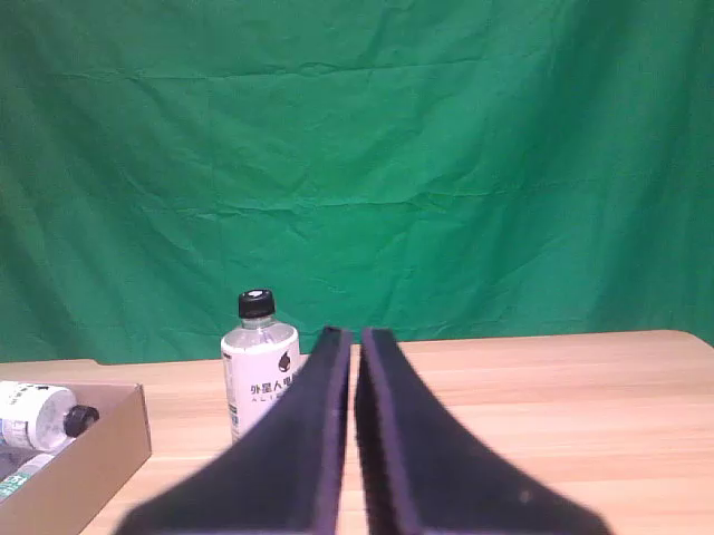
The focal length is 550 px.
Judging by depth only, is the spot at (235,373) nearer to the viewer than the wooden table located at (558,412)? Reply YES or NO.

YES

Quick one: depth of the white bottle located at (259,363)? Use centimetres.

44.7

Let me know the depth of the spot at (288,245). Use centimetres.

112.7

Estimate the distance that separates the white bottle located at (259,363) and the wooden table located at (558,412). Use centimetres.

35.6

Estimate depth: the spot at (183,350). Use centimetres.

120.1

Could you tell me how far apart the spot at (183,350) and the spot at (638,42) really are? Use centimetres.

107.3

